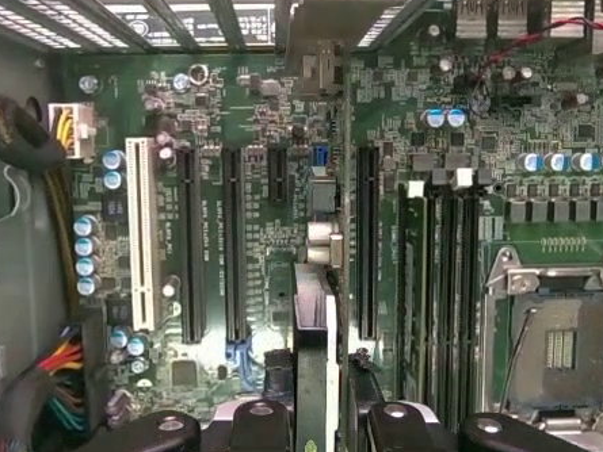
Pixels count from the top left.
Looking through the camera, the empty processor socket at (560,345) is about 10 inches away.
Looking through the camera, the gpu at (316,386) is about 5 inches away.
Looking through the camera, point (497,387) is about 10 inches away.
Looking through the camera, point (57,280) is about 10 inches away.
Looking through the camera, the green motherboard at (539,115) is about 10 inches away.
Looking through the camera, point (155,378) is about 10 inches away.
